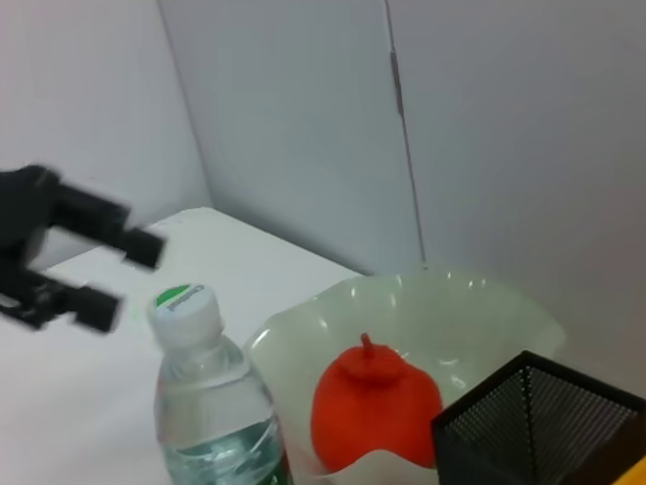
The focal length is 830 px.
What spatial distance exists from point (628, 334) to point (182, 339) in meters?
0.290

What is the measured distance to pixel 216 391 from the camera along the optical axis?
1.327 feet

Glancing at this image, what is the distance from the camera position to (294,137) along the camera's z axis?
775 millimetres

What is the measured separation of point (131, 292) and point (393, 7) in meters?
0.388

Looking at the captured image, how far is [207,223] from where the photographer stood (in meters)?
0.927

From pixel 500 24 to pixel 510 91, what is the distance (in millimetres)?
42

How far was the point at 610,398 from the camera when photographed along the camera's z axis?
0.383 metres

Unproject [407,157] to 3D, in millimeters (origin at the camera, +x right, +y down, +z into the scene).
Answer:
(64, -65, 637)

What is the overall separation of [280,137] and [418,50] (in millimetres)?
249

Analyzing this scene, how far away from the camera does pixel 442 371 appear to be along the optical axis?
59.8 cm

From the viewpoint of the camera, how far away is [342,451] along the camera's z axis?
1.642 ft

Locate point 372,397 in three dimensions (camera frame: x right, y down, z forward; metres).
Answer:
(0.030, 0.094, 0.506)

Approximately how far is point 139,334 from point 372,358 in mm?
294

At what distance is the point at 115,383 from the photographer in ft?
2.213

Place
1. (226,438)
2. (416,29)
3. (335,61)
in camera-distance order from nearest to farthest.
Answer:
(226,438) → (416,29) → (335,61)

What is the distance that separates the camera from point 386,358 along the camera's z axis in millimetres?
513

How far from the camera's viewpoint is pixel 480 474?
370 mm

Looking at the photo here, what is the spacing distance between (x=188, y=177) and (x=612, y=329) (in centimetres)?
58.8

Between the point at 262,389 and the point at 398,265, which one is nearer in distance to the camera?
the point at 262,389

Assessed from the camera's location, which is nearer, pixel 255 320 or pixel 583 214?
pixel 583 214

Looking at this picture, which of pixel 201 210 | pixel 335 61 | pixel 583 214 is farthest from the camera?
pixel 201 210

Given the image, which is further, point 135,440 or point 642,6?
point 135,440

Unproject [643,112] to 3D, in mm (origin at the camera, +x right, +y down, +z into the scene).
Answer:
(174, -70, 446)
